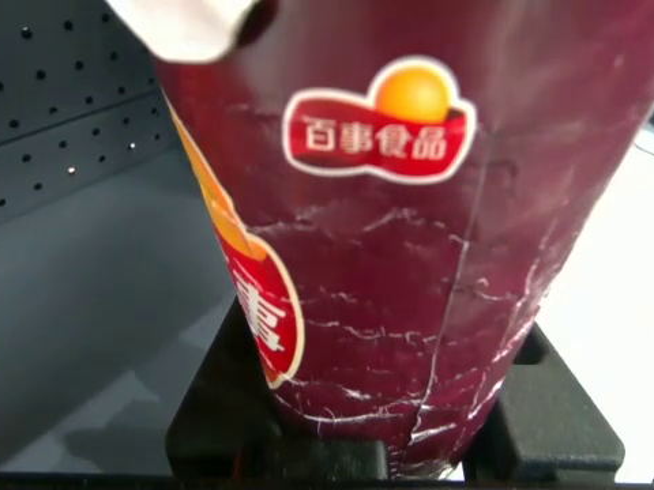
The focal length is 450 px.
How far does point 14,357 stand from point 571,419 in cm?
28.0

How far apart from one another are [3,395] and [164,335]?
85 mm

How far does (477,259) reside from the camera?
0.049 m

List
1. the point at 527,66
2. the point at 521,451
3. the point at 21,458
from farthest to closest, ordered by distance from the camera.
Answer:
1. the point at 21,458
2. the point at 521,451
3. the point at 527,66

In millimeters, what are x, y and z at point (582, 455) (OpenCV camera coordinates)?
(38, 31, 66)

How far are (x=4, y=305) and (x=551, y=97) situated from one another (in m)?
0.319

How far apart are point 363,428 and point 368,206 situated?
4.0cm

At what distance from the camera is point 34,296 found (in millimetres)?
279

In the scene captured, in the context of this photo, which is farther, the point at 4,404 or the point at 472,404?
the point at 4,404

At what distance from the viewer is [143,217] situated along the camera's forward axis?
0.344m

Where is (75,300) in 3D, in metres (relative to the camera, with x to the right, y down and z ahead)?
(-0.157, 0.035, 0.282)

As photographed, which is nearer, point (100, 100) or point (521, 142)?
point (521, 142)

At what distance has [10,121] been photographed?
0.289 metres

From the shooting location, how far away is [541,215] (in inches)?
1.80

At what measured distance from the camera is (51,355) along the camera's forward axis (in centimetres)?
25.4

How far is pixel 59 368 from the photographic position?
0.250m

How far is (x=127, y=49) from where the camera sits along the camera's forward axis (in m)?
0.325

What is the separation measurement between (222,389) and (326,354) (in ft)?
0.091

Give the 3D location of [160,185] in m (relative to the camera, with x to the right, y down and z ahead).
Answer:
(-0.136, -0.048, 0.371)

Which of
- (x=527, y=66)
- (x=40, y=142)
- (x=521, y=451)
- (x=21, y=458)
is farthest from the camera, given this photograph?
(x=40, y=142)

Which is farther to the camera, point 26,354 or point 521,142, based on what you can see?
point 26,354

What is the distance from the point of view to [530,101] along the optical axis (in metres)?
0.038

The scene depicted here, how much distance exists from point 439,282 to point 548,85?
23mm
